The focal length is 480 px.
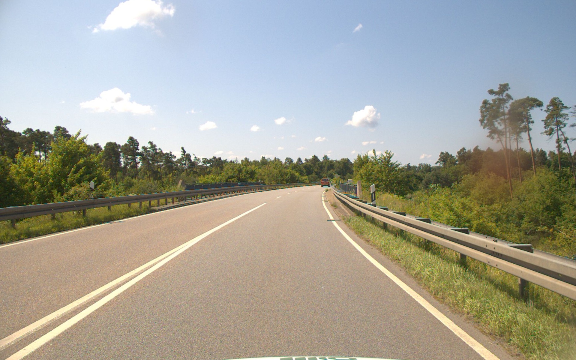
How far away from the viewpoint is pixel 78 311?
5.64m

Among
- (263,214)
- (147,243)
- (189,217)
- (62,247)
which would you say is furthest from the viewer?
(263,214)

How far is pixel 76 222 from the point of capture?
15.3 m

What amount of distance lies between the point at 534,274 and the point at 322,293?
2609 millimetres

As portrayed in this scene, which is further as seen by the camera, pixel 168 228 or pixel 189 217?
pixel 189 217

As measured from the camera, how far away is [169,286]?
6916mm

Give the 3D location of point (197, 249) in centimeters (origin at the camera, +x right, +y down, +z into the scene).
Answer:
(-204, 148, 1040)

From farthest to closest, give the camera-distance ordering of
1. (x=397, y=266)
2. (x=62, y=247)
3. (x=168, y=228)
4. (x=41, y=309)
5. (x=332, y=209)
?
(x=332, y=209)
(x=168, y=228)
(x=62, y=247)
(x=397, y=266)
(x=41, y=309)

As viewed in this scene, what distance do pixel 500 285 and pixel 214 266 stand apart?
4548mm

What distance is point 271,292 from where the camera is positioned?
22.0 feet

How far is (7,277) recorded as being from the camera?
7510 millimetres

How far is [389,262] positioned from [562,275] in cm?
468

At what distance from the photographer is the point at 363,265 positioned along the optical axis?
8693mm

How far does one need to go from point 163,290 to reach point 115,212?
43.2ft

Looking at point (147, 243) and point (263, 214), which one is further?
point (263, 214)

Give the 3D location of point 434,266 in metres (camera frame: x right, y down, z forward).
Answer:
(2.19, 1.32, 7.49)

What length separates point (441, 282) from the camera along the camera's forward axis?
6.88 m

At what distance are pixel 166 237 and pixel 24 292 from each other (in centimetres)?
614

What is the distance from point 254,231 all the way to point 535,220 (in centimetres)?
6147

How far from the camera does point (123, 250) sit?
10279mm

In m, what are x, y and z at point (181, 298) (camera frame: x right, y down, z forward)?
(-1.42, 1.49, 6.22)

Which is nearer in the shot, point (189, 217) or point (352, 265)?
point (352, 265)

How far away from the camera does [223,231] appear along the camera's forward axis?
46.0ft
